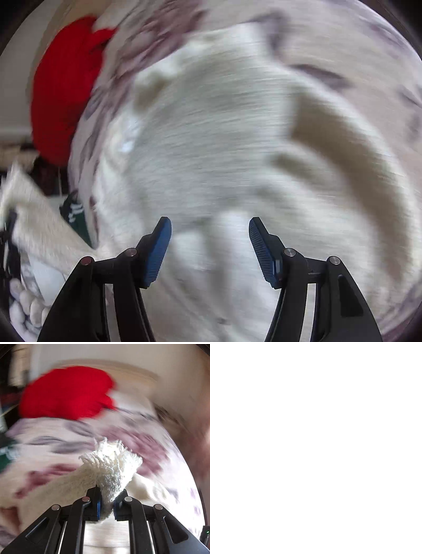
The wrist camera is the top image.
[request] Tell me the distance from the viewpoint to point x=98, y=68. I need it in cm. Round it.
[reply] 53 cm
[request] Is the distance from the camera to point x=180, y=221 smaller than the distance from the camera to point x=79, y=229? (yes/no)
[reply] Yes
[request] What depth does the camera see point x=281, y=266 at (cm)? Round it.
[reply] 7 cm
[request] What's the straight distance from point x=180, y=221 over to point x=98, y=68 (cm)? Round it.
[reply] 88 cm
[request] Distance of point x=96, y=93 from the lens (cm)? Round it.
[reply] 51 cm
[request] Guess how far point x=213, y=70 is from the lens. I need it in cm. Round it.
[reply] 20 cm
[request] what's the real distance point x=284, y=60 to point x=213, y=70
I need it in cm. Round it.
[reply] 10 cm
